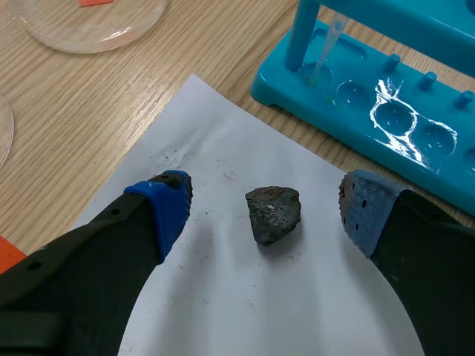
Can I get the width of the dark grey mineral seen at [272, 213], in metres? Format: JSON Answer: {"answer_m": 0.021}
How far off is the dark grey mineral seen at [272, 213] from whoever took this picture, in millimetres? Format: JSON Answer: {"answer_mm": 118}
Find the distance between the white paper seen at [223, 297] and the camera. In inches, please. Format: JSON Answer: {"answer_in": 4.8}
